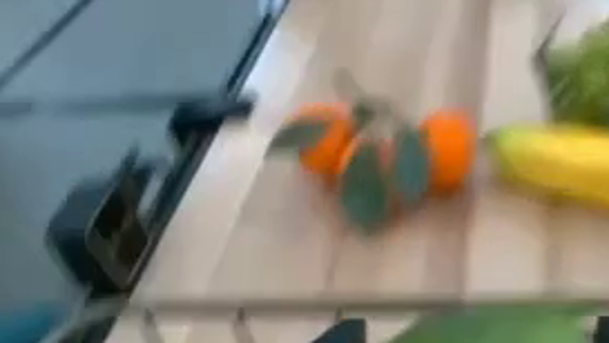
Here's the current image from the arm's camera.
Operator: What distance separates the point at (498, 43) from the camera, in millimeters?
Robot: 524 millimeters.
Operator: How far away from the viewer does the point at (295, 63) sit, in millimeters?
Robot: 568 millimeters.
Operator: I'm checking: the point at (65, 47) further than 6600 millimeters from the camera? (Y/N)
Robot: N.
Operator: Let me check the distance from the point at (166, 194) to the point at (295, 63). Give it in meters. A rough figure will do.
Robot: 0.16 meters.
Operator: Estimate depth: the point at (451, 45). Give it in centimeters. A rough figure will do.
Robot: 54 centimeters.
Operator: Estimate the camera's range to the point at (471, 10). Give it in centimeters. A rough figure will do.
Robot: 57 centimeters.
